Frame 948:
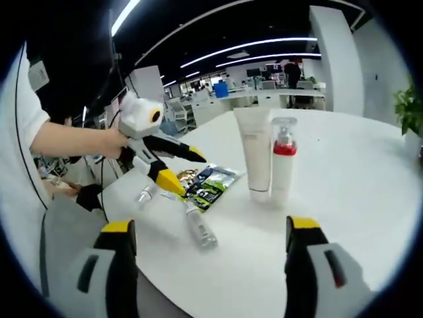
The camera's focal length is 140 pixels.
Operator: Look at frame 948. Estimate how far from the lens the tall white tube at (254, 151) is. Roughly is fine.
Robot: 22 centimeters
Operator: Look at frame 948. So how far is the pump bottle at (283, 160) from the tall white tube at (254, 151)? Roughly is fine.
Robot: 5 centimeters
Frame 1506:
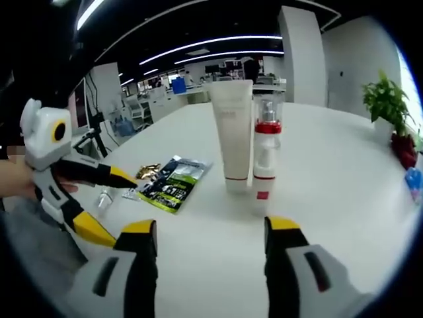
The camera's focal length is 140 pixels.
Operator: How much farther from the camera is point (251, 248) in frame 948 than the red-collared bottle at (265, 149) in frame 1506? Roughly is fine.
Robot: 4 centimeters
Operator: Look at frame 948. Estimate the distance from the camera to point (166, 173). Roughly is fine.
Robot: 19 centimeters
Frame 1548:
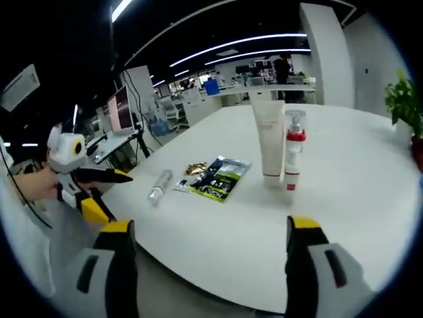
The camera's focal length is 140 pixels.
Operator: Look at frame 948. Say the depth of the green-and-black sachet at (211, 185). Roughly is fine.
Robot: 35 centimeters
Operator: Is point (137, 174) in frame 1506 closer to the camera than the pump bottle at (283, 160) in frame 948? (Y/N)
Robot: N
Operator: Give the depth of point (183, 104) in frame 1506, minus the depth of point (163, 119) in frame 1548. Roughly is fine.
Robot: -86 centimeters
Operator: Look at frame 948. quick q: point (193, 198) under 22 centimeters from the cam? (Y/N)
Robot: N
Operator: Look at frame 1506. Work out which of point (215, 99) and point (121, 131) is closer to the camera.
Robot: point (215, 99)
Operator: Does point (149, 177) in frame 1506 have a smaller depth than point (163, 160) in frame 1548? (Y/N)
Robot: Y
